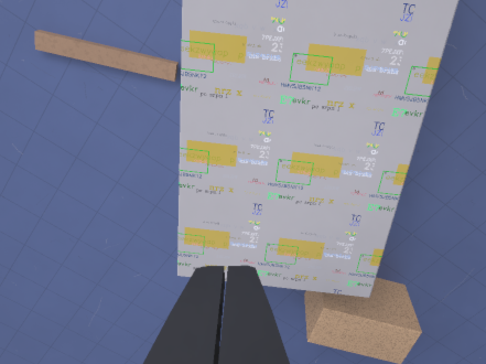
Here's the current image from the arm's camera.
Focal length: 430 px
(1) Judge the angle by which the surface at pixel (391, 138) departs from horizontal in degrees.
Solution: 0
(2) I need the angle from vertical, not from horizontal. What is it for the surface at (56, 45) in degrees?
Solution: 90
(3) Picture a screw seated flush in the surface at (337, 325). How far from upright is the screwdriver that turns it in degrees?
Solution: 0
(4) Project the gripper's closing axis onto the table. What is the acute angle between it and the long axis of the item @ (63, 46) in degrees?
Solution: 14
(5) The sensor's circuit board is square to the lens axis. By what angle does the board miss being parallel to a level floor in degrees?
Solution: 30
